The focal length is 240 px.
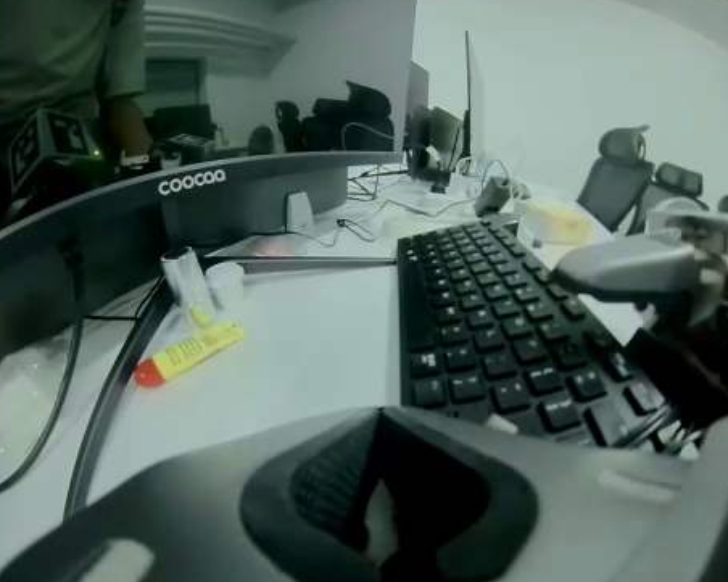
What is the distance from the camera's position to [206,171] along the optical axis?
128 mm

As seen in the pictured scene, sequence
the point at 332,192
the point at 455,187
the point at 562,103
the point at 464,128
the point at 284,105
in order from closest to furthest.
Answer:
the point at 284,105 → the point at 332,192 → the point at 455,187 → the point at 464,128 → the point at 562,103

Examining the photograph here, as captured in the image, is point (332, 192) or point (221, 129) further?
point (332, 192)

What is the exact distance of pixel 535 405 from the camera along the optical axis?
4.23 inches

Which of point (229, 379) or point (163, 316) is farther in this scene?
point (163, 316)

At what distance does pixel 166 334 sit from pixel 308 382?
0.127 metres

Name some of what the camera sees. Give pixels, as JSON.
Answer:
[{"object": "keyboard", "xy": [501, 310]}]

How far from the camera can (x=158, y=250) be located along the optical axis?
19.5cm

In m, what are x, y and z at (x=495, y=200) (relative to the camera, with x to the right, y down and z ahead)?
(0.251, -0.174, 0.414)

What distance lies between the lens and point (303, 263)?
237 mm

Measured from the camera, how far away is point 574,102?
1175mm

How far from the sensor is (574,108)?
47.03 inches

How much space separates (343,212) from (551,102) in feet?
7.140

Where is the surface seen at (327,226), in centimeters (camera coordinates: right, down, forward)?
(-5.6, -9.9, 36.6)

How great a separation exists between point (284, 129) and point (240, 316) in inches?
6.02

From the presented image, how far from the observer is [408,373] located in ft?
0.469

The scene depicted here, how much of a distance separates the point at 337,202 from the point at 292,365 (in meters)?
0.333

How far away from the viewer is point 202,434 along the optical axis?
107 mm
